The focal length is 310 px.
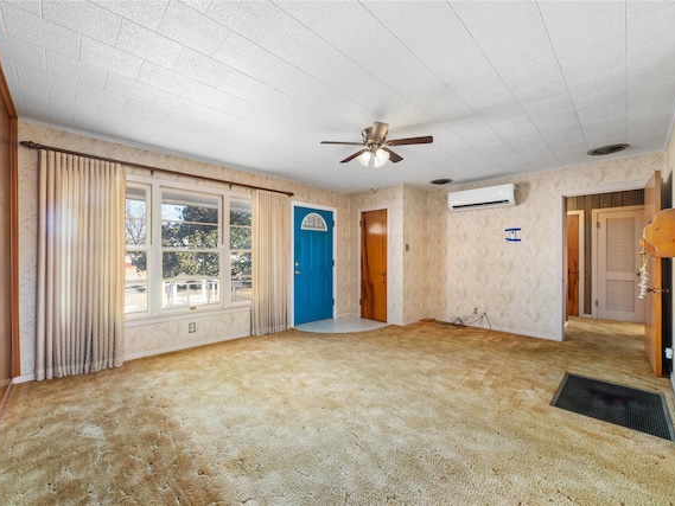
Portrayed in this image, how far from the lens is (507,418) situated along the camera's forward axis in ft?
7.86

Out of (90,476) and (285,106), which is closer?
(90,476)

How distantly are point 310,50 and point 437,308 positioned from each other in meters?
5.09

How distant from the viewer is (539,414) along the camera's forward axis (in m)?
2.47

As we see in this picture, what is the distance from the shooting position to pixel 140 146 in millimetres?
3619

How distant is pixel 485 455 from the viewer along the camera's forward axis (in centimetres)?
196

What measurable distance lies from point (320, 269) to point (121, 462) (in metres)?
4.24

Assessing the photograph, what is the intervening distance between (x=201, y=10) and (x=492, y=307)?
17.7ft

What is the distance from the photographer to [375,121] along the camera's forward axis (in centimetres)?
293

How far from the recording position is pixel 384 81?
7.45 feet

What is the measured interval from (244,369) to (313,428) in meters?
1.39

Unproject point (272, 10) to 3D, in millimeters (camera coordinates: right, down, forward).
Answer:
(-340, -1263, 1620)

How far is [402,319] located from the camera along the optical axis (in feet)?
18.0

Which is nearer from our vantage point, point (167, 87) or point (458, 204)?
point (167, 87)

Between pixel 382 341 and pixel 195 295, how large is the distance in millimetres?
2695

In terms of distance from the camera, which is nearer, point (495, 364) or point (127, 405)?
point (127, 405)

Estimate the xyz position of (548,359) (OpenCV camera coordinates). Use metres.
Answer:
(2.49, 1.26, 3.76)

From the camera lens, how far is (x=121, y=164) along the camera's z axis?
3.47m

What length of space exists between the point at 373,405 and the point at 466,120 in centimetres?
269

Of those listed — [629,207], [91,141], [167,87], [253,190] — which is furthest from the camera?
[629,207]

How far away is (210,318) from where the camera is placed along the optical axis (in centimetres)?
431

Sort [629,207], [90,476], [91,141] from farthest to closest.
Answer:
[629,207] → [91,141] → [90,476]

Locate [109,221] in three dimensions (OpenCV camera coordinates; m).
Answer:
(-2.48, -0.35, 3.35)
